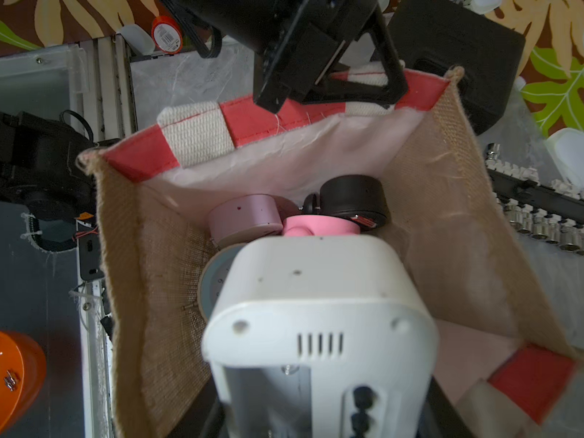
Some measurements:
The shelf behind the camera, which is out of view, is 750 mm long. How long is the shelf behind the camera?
750 mm

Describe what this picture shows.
A view from above a white gripper looking down into an open fabric bag with a red and white rim that holds a few small round items, with black equipment around it.

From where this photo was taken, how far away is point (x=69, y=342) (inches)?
13.4

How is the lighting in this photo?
Fairly dim and soft

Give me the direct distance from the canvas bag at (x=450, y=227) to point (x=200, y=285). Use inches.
8.7

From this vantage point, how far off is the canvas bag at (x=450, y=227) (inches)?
7.6

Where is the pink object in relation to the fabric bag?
The pink object is inside the fabric bag.

